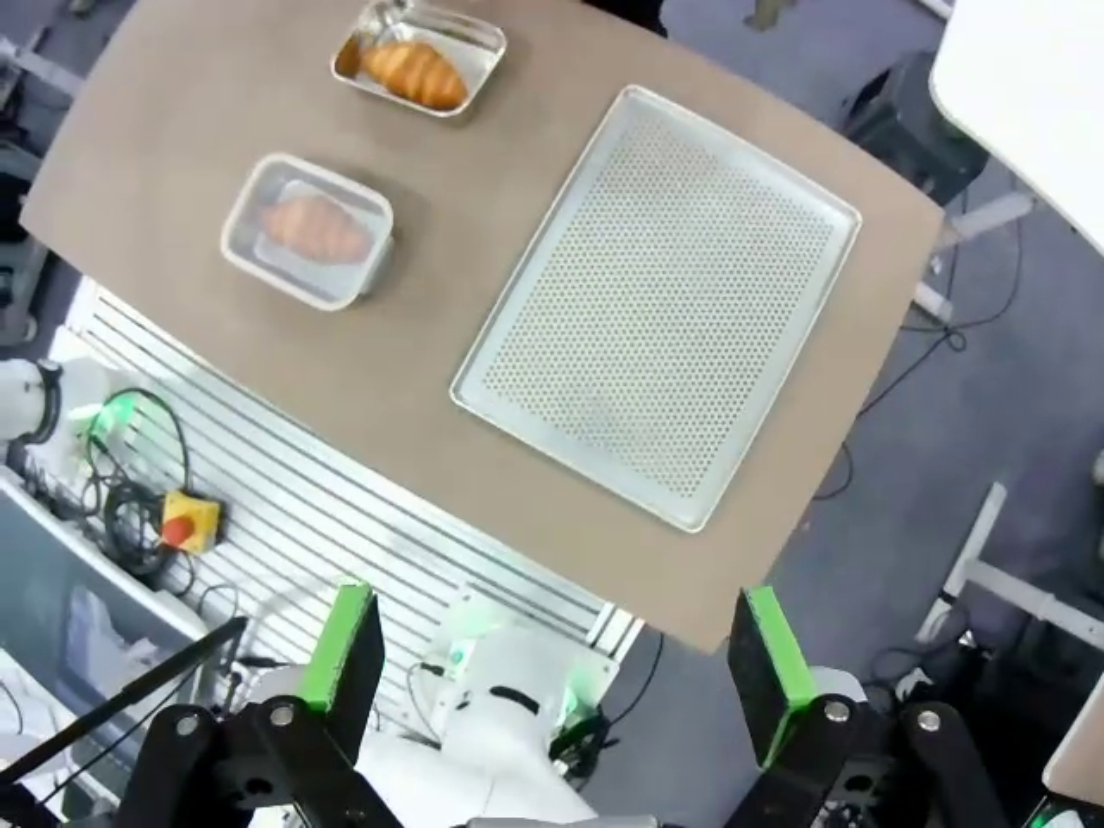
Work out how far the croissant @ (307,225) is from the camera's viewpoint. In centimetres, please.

I'd say 62.3 cm.

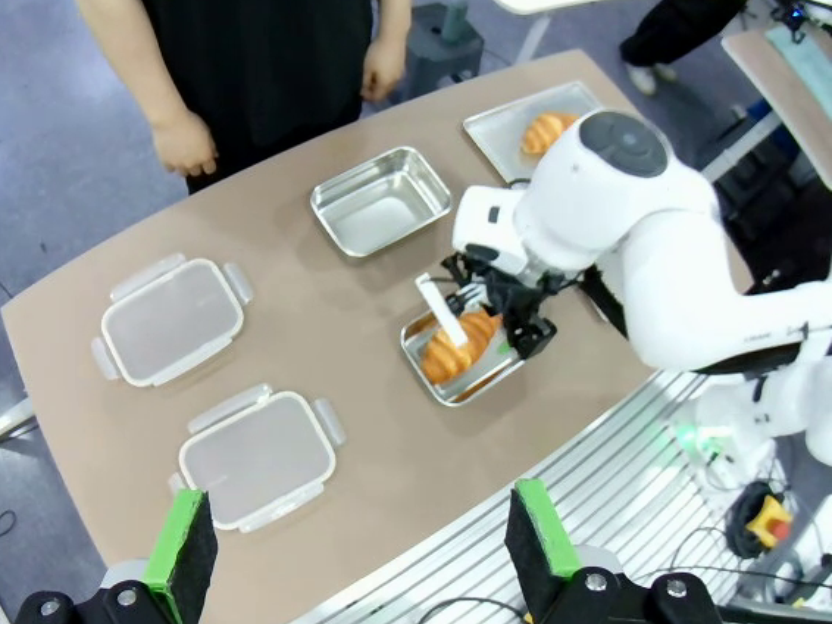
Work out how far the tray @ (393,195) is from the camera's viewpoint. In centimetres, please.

I'd say 79.4 cm.

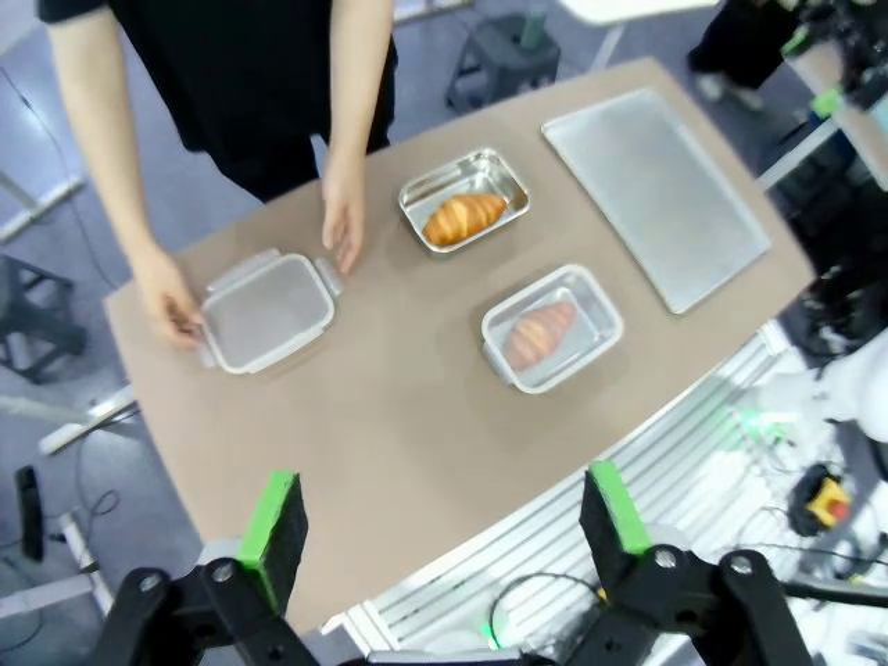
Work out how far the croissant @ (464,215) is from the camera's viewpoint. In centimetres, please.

I'd say 72.7 cm.

